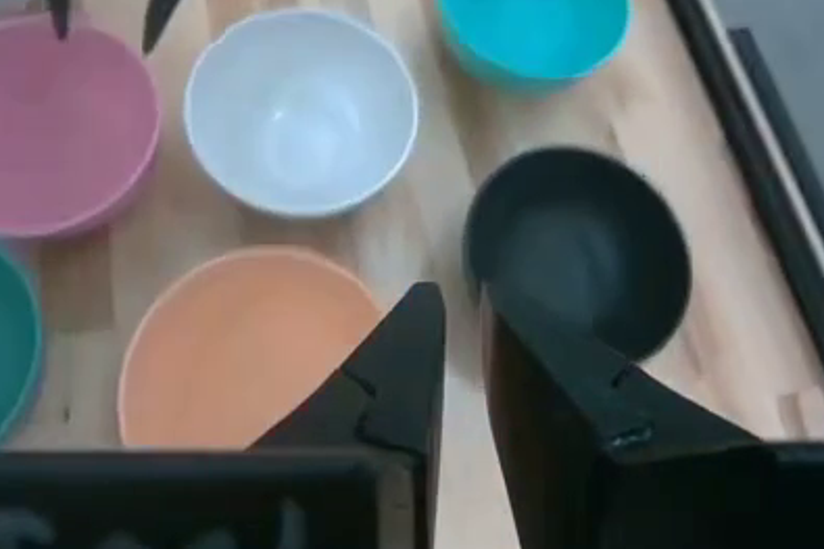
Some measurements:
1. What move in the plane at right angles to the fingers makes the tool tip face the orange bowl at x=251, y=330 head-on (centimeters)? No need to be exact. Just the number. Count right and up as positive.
(-10, -18)
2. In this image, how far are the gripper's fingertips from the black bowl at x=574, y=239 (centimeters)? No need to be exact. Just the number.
40
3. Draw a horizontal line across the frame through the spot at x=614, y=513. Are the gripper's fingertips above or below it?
above
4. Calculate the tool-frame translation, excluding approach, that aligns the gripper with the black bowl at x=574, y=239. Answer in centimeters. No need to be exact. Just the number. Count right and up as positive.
(12, -15)
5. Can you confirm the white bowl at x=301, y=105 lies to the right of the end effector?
nope
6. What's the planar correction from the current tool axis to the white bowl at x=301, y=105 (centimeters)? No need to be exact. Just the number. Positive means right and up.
(-8, -6)
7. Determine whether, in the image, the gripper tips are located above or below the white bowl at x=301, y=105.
below
